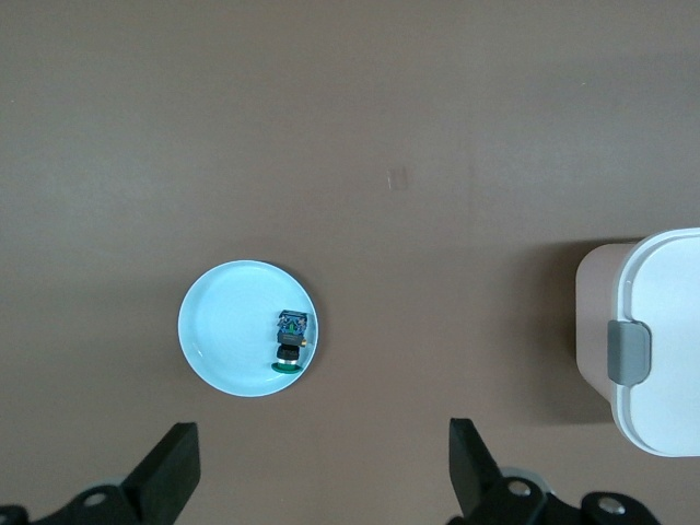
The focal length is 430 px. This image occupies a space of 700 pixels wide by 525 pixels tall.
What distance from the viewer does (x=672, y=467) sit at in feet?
1.940

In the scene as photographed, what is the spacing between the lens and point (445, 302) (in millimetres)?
569

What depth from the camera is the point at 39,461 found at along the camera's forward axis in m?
0.601

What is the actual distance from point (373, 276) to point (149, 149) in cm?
33.7

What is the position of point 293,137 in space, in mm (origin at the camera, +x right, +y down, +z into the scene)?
(-77, -168, 546)

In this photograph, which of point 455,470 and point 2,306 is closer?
point 455,470

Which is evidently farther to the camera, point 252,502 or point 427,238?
point 252,502

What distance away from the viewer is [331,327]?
574mm

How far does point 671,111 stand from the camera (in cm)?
53.7

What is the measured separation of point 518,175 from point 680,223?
225 mm

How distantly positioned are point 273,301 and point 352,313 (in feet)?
0.350

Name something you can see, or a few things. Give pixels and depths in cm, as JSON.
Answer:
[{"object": "light blue plate", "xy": [231, 328], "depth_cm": 57.4}, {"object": "grey latch", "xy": [629, 351], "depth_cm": 41.5}]

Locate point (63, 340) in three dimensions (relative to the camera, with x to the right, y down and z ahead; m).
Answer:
(-0.400, 0.101, 0.580)

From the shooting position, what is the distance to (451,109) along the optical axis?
1.770 feet

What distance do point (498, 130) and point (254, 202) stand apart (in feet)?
1.080

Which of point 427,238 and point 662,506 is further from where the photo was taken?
point 662,506

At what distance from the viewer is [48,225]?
0.562m

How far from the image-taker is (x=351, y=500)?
603 millimetres
